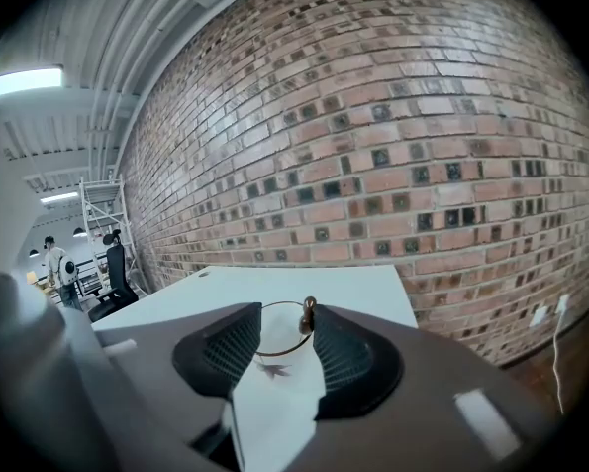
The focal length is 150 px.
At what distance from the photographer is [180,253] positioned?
0.83 metres

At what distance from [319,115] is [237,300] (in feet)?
1.85

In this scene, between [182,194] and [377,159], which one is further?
[182,194]

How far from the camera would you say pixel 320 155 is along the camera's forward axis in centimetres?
38.2

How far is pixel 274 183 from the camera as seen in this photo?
0.46 metres

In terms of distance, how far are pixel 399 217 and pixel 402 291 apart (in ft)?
0.61

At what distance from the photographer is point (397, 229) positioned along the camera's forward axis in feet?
1.16

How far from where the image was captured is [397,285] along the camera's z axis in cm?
29.2

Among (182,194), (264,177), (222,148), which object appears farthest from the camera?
(182,194)

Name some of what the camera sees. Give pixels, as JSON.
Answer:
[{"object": "cup", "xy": [281, 342]}, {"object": "brown spoon", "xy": [308, 312]}]

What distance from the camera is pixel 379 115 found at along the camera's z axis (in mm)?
292

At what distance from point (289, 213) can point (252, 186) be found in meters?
0.17

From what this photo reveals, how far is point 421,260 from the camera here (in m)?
0.34

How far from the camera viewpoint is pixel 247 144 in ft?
1.50

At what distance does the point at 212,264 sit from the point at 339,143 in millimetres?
755

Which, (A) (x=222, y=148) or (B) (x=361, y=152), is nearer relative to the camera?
(B) (x=361, y=152)

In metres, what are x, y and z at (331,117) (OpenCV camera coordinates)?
(0.103, -0.324, 0.340)

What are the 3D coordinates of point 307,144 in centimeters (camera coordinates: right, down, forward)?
(3.8, -26.2, 38.6)
